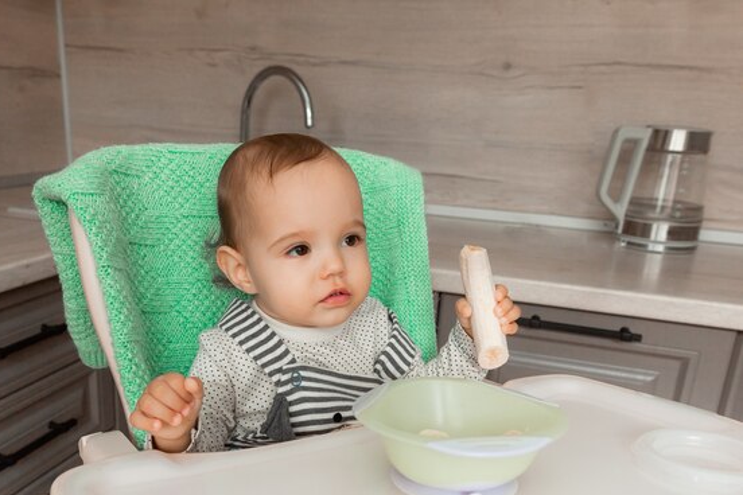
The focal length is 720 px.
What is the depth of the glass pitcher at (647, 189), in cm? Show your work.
Edges: (654, 126), (654, 251)
Actual size ≈ 24.6 cm
Apparent size = 251 − 126 = 125 px
Depth = focal length × actual size ÷ apparent size = 720 × 24.6 ÷ 125 = 141.7 cm
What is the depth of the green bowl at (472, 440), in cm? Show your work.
Edges: (353, 412), (563, 427)
Actual size ≈ 16.5 cm
Apparent size = √((563 − 353)² + (427 − 412)²) = 211 px
Depth = focal length × actual size ÷ apparent size = 720 × 16.5 ÷ 211 = 56.3 cm
